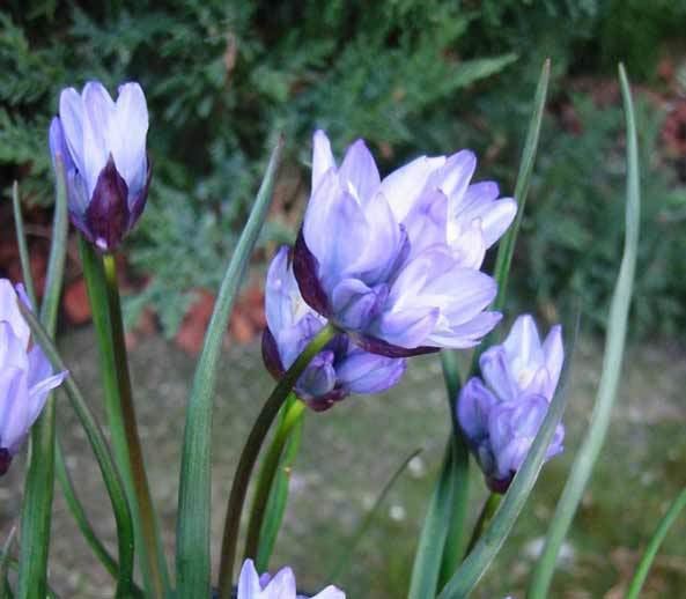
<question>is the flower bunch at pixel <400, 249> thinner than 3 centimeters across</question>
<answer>nope</answer>
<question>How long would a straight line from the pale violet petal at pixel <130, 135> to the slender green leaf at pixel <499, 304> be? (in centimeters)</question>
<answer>10.0</answer>
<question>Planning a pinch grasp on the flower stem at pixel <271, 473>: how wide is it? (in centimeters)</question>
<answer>0.3</answer>
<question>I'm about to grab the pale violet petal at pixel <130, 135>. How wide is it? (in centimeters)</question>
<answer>0.8</answer>
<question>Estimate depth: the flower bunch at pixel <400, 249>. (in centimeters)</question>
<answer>30.2</answer>
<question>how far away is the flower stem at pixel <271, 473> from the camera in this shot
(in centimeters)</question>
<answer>33.2</answer>
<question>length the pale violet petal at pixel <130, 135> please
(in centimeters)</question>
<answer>2.4</answer>
